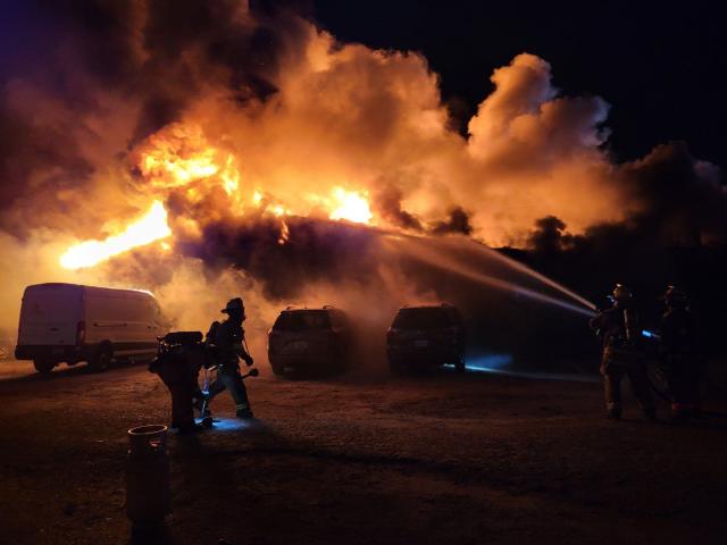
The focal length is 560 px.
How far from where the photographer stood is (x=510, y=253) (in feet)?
70.3

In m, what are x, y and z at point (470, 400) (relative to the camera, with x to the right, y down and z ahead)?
(1.86, 2.22, 9.64)

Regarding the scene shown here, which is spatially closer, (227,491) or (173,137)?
(227,491)

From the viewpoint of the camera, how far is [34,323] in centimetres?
1514

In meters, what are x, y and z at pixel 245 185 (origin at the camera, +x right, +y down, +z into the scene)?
(-4.44, -3.28, 20.97)

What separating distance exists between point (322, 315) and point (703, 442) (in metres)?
9.66

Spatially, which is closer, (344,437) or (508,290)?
(344,437)

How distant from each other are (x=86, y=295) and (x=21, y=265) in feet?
48.5

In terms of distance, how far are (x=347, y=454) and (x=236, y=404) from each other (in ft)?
9.45

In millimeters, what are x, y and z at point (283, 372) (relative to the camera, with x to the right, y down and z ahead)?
(-2122, 2663, 14703)

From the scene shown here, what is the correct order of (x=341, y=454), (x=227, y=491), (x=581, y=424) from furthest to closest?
(x=581, y=424) → (x=341, y=454) → (x=227, y=491)

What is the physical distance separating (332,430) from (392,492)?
8.02 ft

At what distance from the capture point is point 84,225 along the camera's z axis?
27.3 meters

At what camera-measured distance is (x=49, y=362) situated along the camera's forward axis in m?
15.2

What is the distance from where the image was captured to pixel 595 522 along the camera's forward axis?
4070mm

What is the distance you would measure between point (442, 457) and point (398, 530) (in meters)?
1.91

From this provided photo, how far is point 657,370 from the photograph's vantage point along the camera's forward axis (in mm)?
9008

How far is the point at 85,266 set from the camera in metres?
26.6

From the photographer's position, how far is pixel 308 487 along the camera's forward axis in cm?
504

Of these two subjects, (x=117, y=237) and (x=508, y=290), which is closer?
(x=508, y=290)

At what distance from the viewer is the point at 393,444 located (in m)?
6.41

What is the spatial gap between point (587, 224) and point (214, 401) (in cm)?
1693

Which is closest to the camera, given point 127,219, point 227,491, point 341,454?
point 227,491
